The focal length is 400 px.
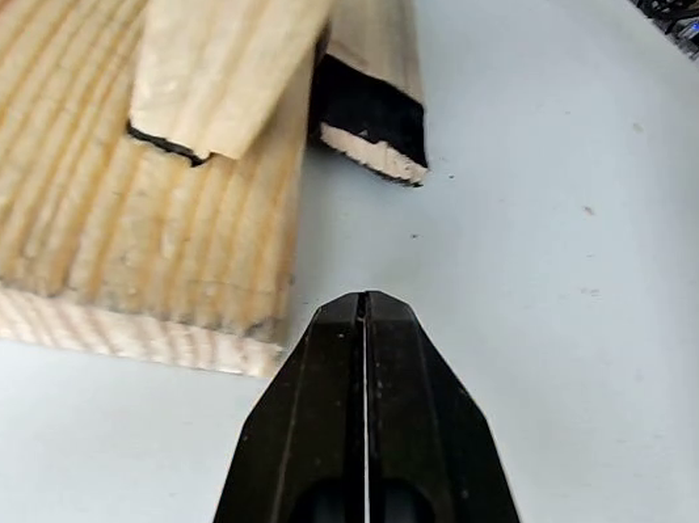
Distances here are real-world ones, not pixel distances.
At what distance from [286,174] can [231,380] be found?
0.177 ft

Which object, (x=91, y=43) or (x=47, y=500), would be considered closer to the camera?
(x=47, y=500)

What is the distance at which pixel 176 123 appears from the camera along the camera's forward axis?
91mm

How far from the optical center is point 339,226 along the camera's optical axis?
12.4 centimetres

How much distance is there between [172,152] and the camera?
3.74 inches

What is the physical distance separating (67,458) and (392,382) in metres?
0.068

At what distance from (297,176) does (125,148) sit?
0.041m

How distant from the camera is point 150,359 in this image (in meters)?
0.089

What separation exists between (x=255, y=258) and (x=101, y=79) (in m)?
0.058

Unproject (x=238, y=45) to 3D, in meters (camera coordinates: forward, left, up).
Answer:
(0.075, 0.020, 0.040)

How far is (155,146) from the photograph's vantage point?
94 mm

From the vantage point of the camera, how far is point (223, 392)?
0.298ft

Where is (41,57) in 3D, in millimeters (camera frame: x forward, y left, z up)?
(95, 72, 48)

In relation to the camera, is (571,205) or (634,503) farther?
(571,205)

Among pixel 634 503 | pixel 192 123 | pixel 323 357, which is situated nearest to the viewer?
pixel 323 357

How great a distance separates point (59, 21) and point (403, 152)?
0.097 metres

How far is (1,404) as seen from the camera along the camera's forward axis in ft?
0.258

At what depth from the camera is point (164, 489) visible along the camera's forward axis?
81 millimetres

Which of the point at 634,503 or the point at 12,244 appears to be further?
the point at 634,503

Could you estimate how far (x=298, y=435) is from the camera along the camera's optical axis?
2.24 inches

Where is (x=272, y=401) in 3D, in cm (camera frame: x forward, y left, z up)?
(6.5, 1.3, -2.3)

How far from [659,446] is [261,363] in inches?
5.60

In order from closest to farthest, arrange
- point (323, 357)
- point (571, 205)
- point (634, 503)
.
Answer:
point (323, 357)
point (634, 503)
point (571, 205)
